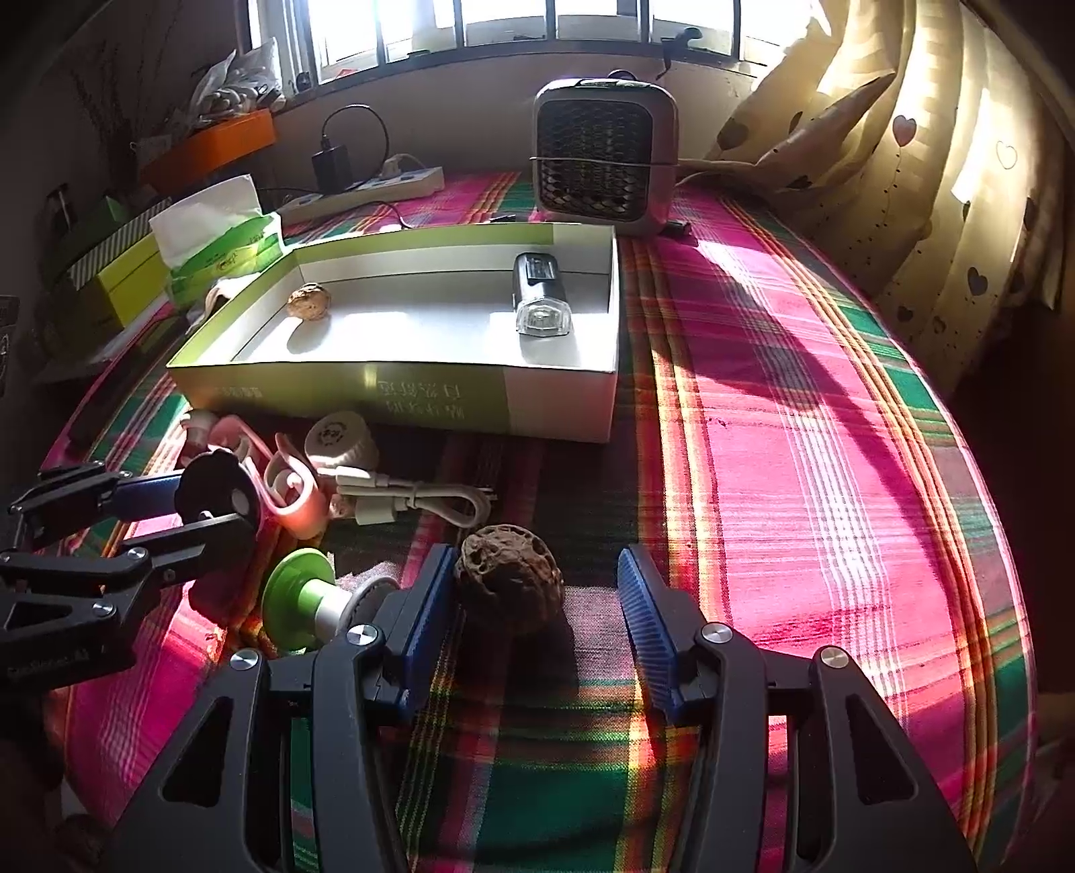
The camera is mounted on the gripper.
- Viewed upside down, would the dark wrinkled walnut at (509, 580) look higher in the photo than the white power strip at (416, 183)?
- yes
- If this photo were printed as a transparency, would the plaid cloth at (793, 474) appear on the right or left when viewed face-up?
- right
